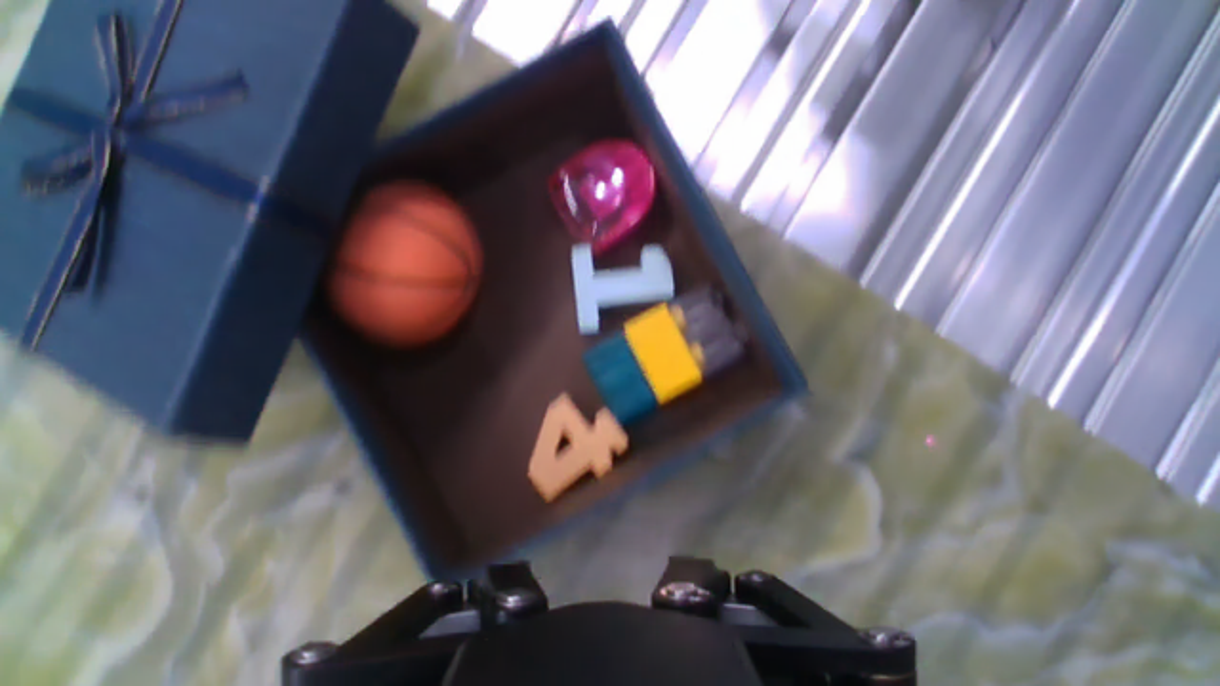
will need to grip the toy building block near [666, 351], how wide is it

0.036 meters

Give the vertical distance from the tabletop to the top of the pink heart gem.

0.023 meters

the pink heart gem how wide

0.043 meters

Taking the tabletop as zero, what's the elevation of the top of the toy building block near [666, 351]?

0.032 meters

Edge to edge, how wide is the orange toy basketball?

0.051 meters

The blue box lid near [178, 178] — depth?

0.280 meters

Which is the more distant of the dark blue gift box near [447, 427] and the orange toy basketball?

The dark blue gift box

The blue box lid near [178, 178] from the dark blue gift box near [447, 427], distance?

0.140 meters

